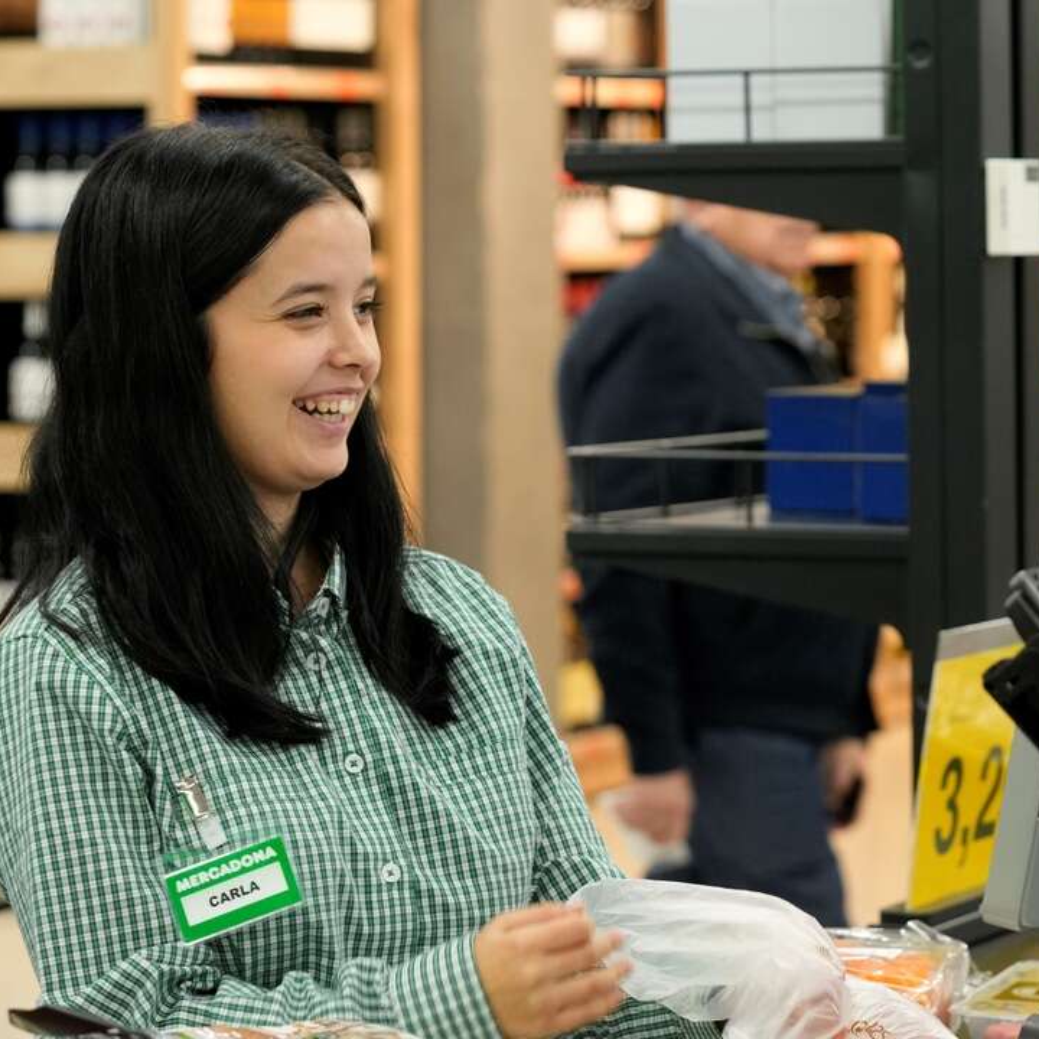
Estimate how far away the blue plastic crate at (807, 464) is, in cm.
265.6
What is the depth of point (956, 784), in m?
2.00
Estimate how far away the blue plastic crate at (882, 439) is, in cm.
259.6
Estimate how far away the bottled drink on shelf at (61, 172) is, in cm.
580.5
